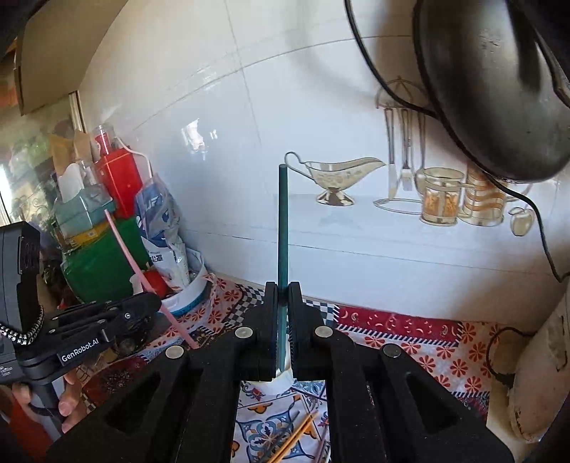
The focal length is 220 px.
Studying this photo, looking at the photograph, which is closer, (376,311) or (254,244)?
(376,311)

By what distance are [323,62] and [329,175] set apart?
0.486 ft

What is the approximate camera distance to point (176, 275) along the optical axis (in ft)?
1.413

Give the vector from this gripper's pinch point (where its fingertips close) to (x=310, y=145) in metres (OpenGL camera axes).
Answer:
(0.040, 0.152, -0.136)

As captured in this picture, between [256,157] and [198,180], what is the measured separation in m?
0.156

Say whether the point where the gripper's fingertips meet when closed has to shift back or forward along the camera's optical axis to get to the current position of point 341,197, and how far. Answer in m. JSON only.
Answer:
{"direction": "forward", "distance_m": 0.158}

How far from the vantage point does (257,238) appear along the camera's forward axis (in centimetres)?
41.5

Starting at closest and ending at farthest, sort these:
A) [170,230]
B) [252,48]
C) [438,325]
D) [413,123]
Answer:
[413,123] < [252,48] < [438,325] < [170,230]

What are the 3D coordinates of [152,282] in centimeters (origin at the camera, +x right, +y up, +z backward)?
(-29.7, -11.2, -44.8)

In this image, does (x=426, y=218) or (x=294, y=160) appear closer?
(x=426, y=218)

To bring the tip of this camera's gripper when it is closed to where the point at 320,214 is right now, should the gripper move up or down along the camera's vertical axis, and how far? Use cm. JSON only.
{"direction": "up", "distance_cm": 6.8}

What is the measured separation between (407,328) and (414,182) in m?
0.264

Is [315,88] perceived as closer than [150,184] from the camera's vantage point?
Yes

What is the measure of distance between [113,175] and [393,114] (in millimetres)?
618

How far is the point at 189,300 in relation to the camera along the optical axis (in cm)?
46.3

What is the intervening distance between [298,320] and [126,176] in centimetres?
60.9

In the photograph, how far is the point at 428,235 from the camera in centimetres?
24.7

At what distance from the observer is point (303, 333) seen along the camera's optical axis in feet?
0.266

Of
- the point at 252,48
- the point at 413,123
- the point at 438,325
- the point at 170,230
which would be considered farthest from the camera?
the point at 170,230

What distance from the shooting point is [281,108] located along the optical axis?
9.92 inches

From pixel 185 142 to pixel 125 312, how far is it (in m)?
0.338

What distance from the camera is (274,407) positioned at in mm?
286

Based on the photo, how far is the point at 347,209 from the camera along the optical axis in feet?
0.960

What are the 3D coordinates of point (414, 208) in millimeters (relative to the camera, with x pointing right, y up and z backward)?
(173, 34, -241)

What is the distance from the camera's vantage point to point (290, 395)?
0.303 m

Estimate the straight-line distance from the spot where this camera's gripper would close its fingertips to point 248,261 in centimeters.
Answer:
35.1

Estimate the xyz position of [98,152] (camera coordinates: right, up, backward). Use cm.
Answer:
(-51.9, 23.8, -44.0)
